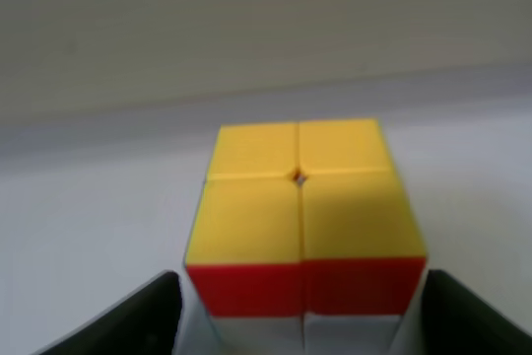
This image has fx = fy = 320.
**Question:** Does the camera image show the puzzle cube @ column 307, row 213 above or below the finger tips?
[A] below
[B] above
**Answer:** B

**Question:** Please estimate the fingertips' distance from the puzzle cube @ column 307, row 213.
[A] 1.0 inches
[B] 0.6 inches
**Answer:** A

